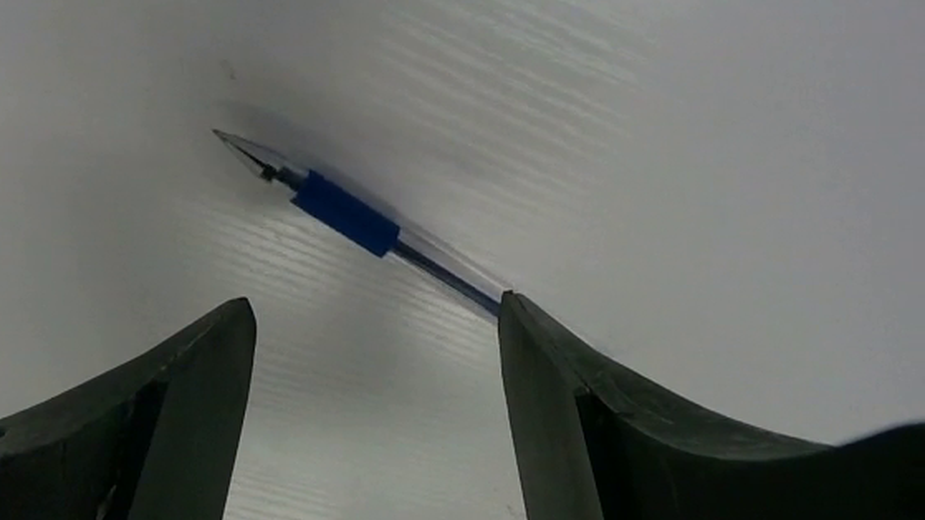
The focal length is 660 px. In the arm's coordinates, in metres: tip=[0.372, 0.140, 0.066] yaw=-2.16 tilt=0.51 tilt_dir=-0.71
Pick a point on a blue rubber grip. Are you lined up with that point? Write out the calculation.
Blue rubber grip: at (320, 197)
Spot straight below the gripper: (372, 252)
Offset right in the image ≈ -0.013 m
Offset up in the image ≈ 0.016 m
Image right, in the arm's axes = (cos(yaw), sin(yaw)) = (cos(-2.16), sin(-2.16)) = (-0.556, -0.831)
Image up, in the arm's axes = (-sin(yaw), cos(yaw)) = (0.831, -0.556)
Move = offset right · image right + offset up · image up = -0.013 · (-0.556, -0.831) + 0.016 · (0.831, -0.556) = (0.021, 0.002) m
New position = tip + move = (0.372, 0.140) + (0.021, 0.002) = (0.393, 0.142) m
Length of the move = √(0.021² + 0.002²) = 0.021 m
Lined up (within 0.02 m)? 0.021 ≥ 0.02, so no
